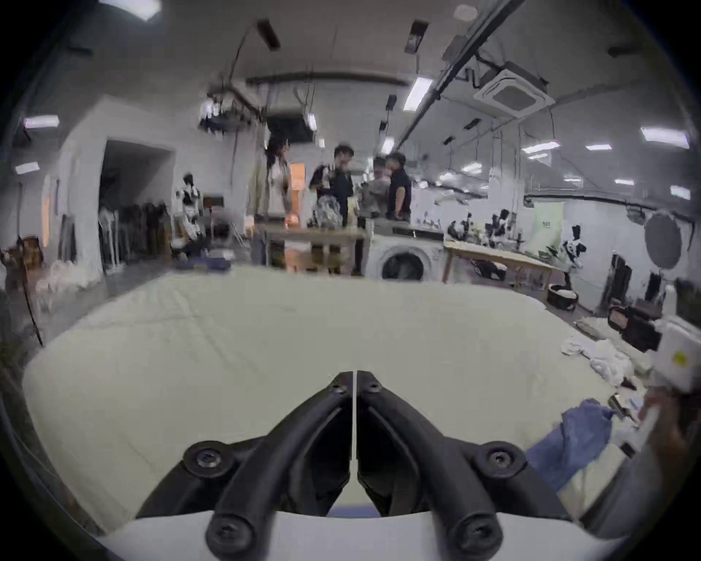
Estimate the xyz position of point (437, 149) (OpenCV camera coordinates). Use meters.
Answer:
(3.875, -5.830, 7.553)

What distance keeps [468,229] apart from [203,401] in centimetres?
730.6

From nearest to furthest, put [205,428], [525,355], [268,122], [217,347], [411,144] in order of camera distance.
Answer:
1. [205,428]
2. [217,347]
3. [525,355]
4. [268,122]
5. [411,144]

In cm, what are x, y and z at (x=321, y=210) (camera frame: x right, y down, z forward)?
(-24.5, -58.9, 166.6)

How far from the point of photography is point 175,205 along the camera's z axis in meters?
2.594

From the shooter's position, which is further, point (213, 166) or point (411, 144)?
point (411, 144)

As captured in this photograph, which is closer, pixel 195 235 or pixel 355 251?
pixel 355 251

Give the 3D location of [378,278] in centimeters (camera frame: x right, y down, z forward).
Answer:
(21.5, -1.9, 161.2)

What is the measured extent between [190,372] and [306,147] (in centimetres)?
682.0

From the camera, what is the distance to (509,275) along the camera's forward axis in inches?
153.05

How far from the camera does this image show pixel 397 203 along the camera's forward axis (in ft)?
6.726

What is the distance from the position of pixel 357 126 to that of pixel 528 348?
964.9 centimetres

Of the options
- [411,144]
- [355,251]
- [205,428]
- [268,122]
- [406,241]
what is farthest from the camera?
[411,144]

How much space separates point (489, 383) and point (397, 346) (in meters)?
0.252

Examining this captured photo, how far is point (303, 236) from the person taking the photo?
1.609 meters

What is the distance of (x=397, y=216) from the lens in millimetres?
2092

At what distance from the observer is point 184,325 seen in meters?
0.428

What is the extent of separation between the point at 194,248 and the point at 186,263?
2739 millimetres

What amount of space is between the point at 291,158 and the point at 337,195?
4959 millimetres

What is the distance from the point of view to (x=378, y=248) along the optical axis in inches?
60.08

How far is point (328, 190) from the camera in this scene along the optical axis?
194.1cm

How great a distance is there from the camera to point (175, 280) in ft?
2.189
